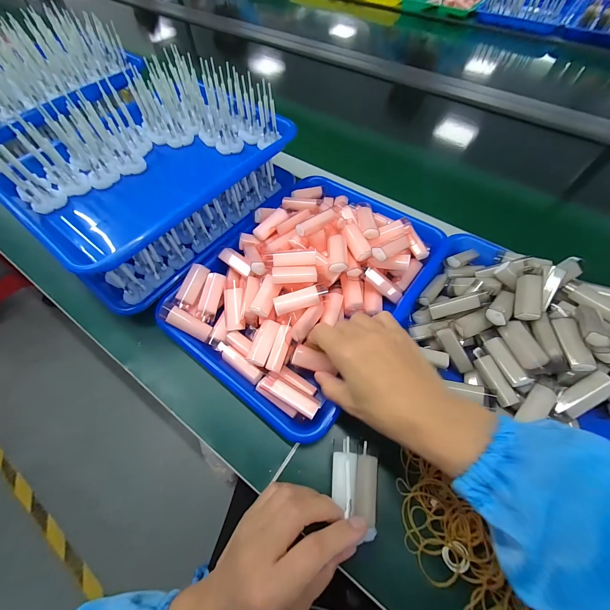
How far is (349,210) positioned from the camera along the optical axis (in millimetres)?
379

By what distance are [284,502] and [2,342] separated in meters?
1.480

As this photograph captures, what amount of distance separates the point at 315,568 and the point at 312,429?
0.324 ft

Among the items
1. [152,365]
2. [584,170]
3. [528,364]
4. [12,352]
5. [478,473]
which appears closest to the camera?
[478,473]

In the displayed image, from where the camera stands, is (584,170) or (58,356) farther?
(58,356)

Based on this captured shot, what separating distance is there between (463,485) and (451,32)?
1321mm

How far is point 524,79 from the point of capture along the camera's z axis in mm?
885

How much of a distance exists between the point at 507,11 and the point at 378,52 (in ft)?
2.133

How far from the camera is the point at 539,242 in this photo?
54.69 inches

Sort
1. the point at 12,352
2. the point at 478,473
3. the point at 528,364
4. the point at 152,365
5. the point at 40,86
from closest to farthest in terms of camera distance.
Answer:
1. the point at 478,473
2. the point at 528,364
3. the point at 152,365
4. the point at 40,86
5. the point at 12,352

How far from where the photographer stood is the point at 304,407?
0.273 m

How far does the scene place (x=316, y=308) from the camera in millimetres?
306

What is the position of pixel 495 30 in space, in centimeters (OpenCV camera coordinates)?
(56.8, -81.9, 82.6)

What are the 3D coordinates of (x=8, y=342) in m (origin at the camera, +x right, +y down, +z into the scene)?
(-1.196, 0.149, 1.116)

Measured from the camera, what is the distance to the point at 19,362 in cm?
114.2

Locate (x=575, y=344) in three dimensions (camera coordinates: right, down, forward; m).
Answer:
(0.252, 0.036, 0.258)

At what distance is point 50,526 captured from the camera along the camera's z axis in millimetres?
807

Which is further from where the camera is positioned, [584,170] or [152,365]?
[584,170]

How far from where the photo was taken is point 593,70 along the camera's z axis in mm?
765

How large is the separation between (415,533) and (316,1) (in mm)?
1523

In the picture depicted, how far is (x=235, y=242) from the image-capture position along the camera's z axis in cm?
38.0

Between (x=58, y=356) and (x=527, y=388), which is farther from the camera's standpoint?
(x=58, y=356)

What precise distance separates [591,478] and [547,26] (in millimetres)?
1150
